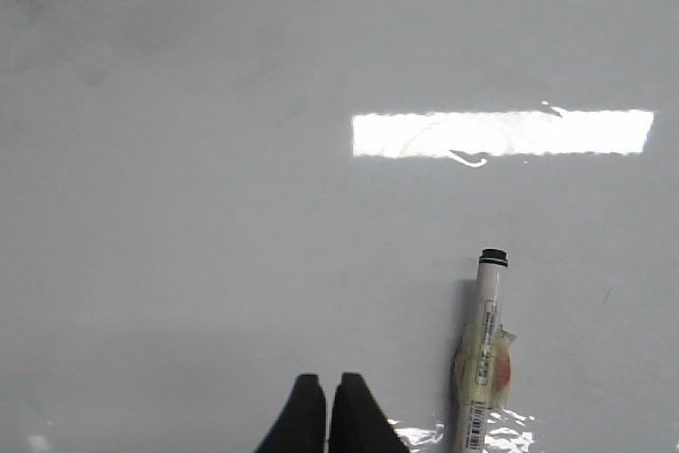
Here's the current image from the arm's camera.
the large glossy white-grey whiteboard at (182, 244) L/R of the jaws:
left
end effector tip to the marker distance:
197 mm
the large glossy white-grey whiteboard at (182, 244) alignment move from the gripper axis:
left by 82 mm; down by 38 mm
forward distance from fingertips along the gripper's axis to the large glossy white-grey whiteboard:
211 mm
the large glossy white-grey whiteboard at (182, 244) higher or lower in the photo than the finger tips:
higher
